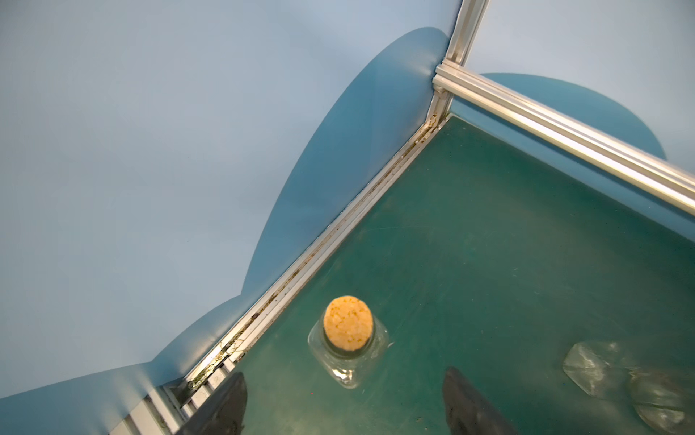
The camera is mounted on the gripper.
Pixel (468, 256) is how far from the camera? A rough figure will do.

Approximately 16 inches.

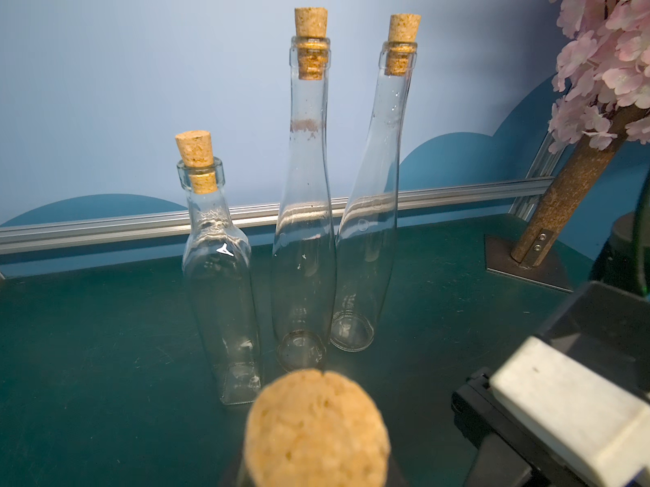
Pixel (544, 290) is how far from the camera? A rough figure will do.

Approximately 21 inches.

